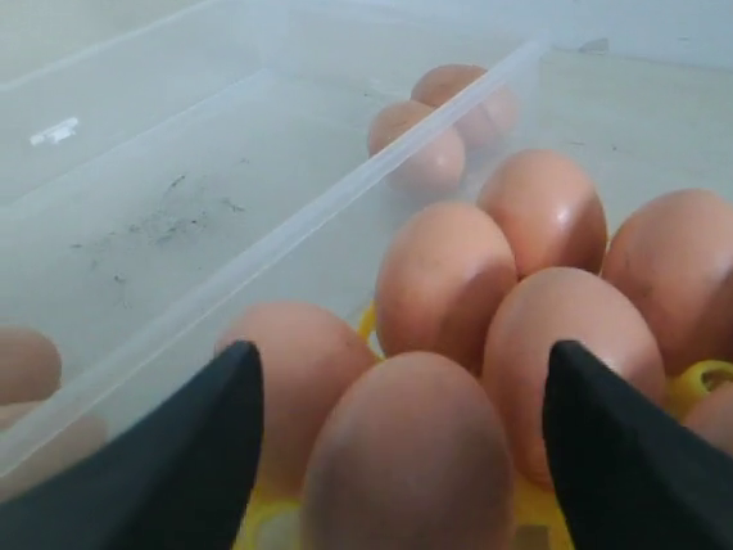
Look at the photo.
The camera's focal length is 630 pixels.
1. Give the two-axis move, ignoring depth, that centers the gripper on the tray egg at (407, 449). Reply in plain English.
Translate 0.0 centimetres to the right and 0.5 centimetres down.
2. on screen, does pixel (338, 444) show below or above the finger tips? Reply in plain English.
Pixel (338, 444) appears below the finger tips in the picture.
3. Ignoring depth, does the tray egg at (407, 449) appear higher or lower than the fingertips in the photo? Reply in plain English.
In the photo, the tray egg at (407, 449) appears lower than the fingertips.
